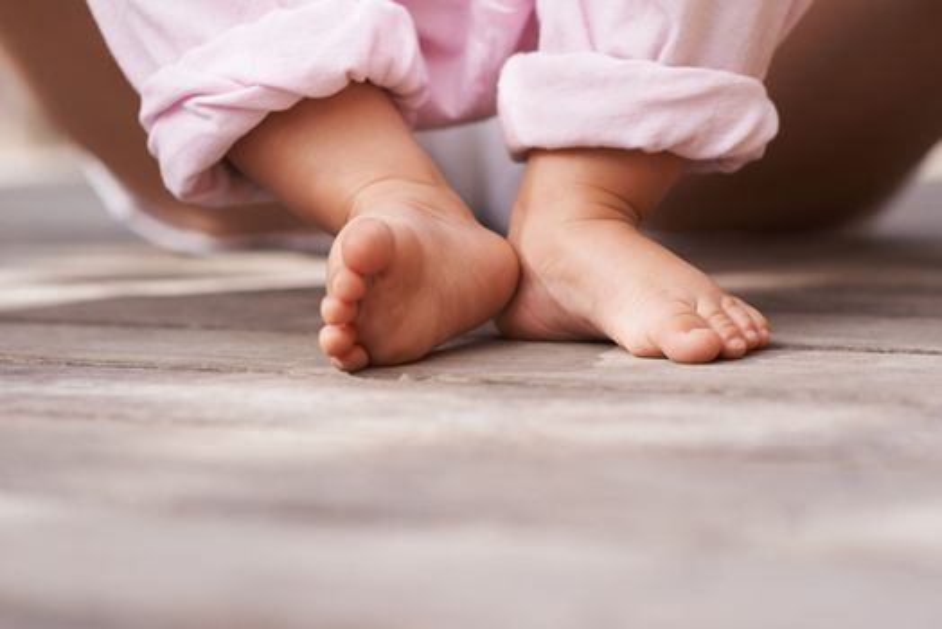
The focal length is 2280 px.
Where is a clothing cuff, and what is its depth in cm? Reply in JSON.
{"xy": [635, 106], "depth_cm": 89.5}
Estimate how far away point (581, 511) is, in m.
0.657
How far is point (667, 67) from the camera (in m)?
0.897
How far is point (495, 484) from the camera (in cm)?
67.9
